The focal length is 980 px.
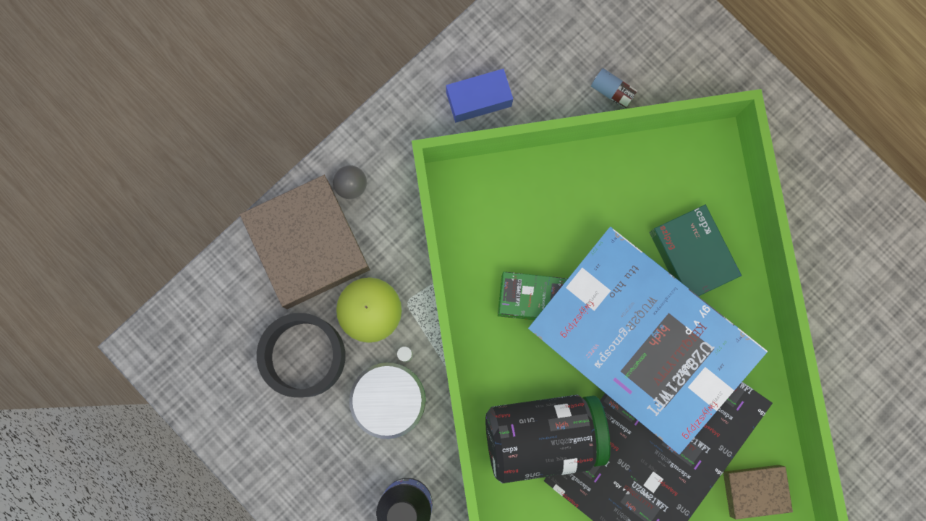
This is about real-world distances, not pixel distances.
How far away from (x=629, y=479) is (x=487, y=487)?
16.1 centimetres

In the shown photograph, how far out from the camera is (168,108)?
1.90m

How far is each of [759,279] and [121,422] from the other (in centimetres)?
90.9

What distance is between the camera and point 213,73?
1.91 meters

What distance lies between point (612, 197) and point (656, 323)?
0.18m

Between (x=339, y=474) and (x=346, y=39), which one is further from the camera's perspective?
(x=346, y=39)

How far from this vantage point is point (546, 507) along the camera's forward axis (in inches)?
43.69

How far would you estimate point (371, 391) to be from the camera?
1.09 m

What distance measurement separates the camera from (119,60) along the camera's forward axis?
191.5 cm

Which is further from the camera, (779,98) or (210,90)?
(210,90)

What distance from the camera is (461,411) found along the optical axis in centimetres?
105.2

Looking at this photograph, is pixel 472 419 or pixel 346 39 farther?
pixel 346 39

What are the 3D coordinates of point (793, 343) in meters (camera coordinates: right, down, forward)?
(0.371, 0.093, 1.096)

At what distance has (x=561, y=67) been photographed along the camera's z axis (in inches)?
46.55

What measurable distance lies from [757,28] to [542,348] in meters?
0.56

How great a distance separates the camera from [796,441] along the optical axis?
44.22 inches

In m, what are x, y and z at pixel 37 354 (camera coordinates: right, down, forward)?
(-0.800, 0.178, 1.837)
